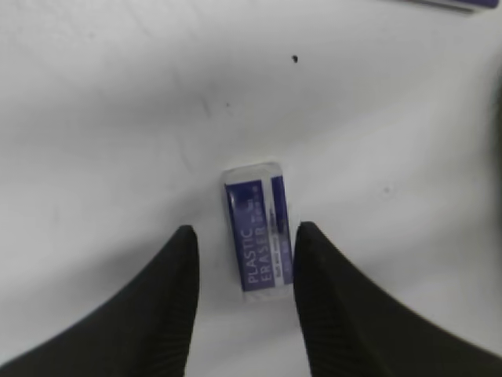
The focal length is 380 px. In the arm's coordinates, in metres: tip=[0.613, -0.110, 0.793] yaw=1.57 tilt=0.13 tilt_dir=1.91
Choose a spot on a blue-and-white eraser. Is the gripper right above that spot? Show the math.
Blue-and-white eraser: at (257, 232)
Where the gripper would land: (244, 239)
Gap right in the image ≈ 0.004 m
Gap up in the image ≈ 0.002 m
Image right, in the arm's axes = (cos(yaw), sin(yaw)) = (cos(1.57), sin(1.57)) = (0.001, 1.000)
Image up, in the arm's axes = (-sin(yaw), cos(yaw)) = (-1.000, 0.001)
Move = gap right × image right + gap up × image up = 0.004 × (0.001, 1.000) + 0.002 × (-1.000, 0.001) = (-0.002, 0.004) m
New position = tip + move = (0.613, -0.110) + (-0.002, 0.004) = (0.611, -0.106) m
Distance to move = √((-0.002)² + 0.004²) = 0.004 m
Lined up (within 0.02 m)? 0.004 < 0.02, so yes
